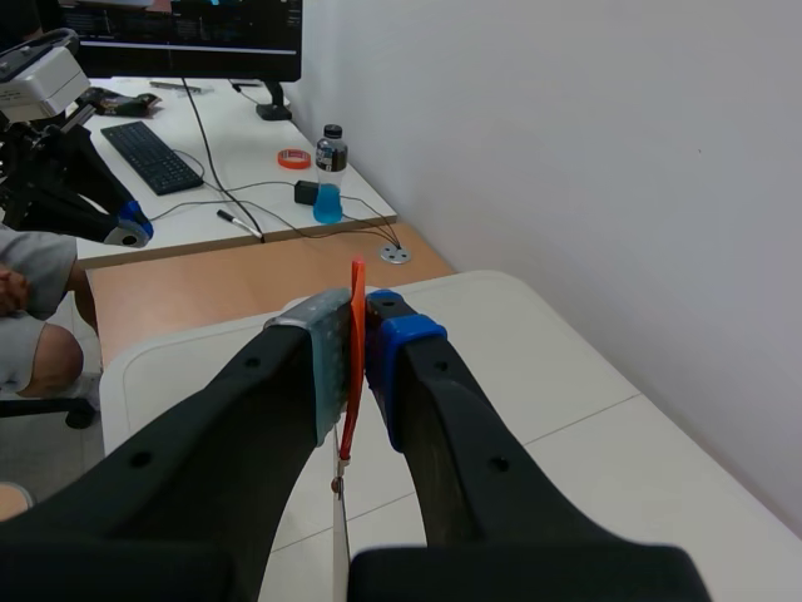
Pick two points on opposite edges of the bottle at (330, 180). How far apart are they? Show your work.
Actual size ≈ 22.5 cm
Endpoints: (328, 222), (333, 125)
Size in the image = sqrt((333 - 328)^2 + (222 - 125)^2) = 97 px
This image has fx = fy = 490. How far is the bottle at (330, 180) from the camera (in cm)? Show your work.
Depth = focal length * actual size / size in the image = 490 * 22.5 / 97 = 113.7 cm
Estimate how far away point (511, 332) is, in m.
0.631
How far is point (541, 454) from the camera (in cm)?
49.3
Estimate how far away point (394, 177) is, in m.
1.241
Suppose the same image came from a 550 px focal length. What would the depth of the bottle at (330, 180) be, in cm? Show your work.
Depth = focal length * actual size / size in the image = 550 * 22.5 / 97 = 127.6 cm
